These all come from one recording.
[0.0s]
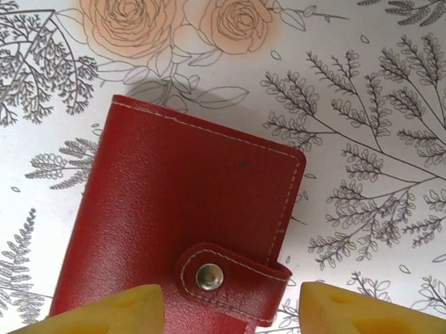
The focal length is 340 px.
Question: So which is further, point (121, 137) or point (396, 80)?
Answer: Point (396, 80)

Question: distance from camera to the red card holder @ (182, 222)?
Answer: 3.8 inches

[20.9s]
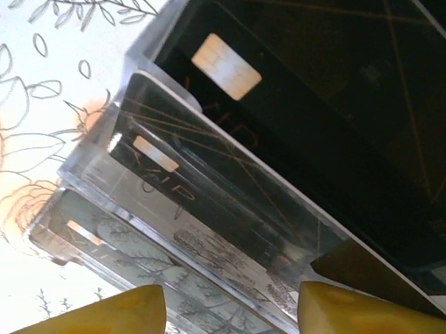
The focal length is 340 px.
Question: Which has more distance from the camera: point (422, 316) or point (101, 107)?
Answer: Point (101, 107)

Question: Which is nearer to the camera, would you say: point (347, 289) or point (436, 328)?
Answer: Point (436, 328)

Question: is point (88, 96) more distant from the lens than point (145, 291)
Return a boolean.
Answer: True

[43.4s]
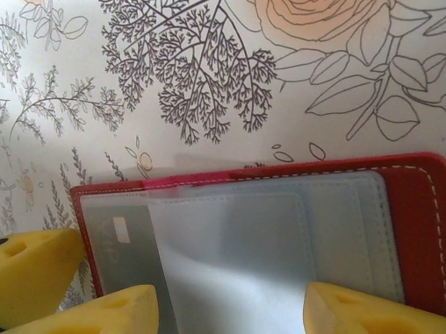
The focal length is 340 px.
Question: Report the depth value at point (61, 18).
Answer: 6.0 inches

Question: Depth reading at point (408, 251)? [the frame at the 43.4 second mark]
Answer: 3.0 inches

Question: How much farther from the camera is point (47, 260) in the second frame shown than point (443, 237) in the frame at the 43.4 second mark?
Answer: 1.9 inches

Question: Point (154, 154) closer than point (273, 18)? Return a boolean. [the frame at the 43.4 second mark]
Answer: False

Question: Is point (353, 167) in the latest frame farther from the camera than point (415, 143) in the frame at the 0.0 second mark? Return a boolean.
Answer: False

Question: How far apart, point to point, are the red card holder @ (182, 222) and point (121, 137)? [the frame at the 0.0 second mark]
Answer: 1.3 inches

